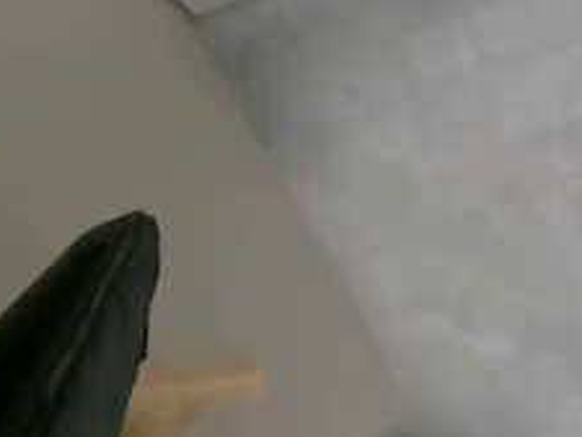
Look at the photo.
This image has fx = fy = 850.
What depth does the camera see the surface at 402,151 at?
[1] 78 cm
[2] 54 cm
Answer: [1] 78 cm
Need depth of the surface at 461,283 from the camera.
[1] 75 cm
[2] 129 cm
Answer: [1] 75 cm
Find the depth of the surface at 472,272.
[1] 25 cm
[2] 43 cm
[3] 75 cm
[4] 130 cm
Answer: [3] 75 cm
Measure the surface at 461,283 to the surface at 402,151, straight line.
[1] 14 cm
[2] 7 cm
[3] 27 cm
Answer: [1] 14 cm
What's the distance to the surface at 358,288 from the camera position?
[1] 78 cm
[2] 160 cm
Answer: [1] 78 cm
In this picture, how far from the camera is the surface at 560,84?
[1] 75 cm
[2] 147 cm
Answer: [1] 75 cm
